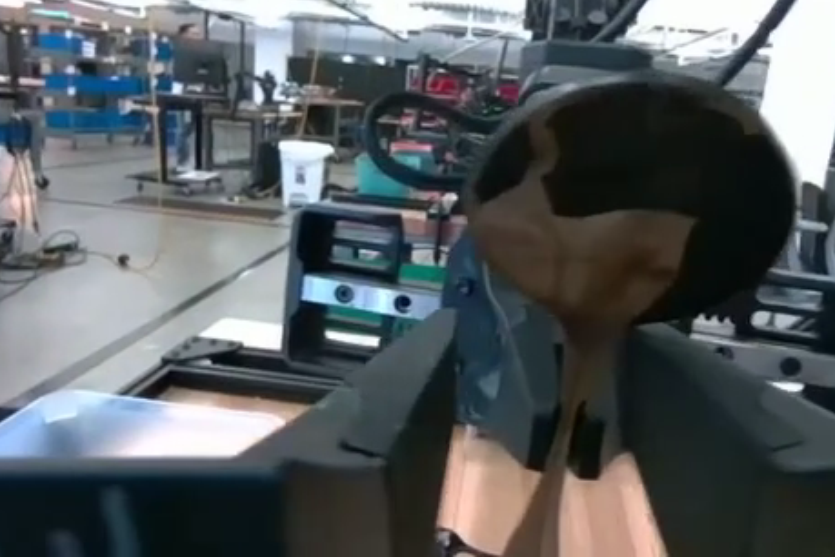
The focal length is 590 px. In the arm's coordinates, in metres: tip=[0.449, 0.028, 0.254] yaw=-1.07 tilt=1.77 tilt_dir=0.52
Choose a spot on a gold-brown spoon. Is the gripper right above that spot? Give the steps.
Gold-brown spoon: at (639, 192)
Where the gripper would land: (530, 426)
Gap right in the image ≈ 0.010 m
Gap up in the image ≈ -0.017 m, ignoring height (the point only appears above the landing spot because of the viewpoint)
Image right, in the arm's axes = (cos(yaw), sin(yaw)) = (cos(-1.07), sin(-1.07)) = (0.480, -0.877)
Image up, in the arm's axes = (-sin(yaw), cos(yaw)) = (0.877, 0.480)
Move = gap right * image right + gap up * image up = 0.010 * (0.480, -0.877) + (-0.017) * (0.877, 0.480) = (-0.010, -0.017) m
New position = tip + move = (0.449, 0.028) + (-0.010, -0.017) = (0.439, 0.011) m
Distance to move = sqrt((-0.010)^2 + (-0.017)^2) = 0.01972 m
Lined up (within 0.02 m)? 0.01972 < 0.02, so yes
